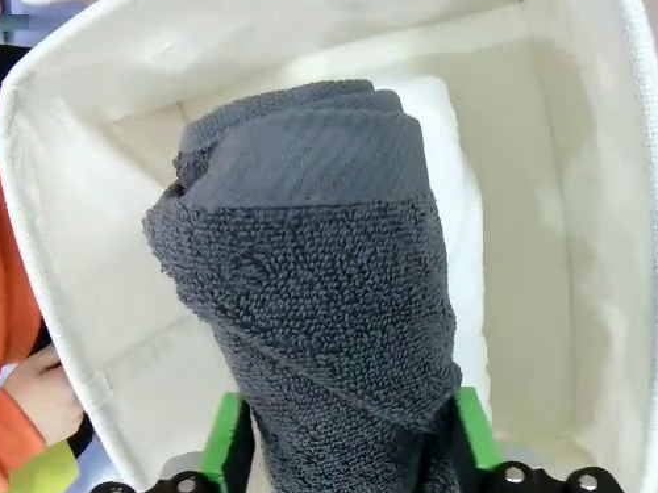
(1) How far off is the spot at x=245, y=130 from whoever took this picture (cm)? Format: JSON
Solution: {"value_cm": 10.7}
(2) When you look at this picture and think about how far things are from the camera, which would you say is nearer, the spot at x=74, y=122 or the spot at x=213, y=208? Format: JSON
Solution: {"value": "spot at x=213, y=208"}
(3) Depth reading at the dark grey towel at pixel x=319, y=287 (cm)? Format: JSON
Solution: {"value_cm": 10.3}
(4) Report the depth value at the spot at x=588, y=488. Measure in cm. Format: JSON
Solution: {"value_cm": 8.4}
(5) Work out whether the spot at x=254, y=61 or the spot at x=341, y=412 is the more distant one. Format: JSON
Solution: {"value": "spot at x=254, y=61"}
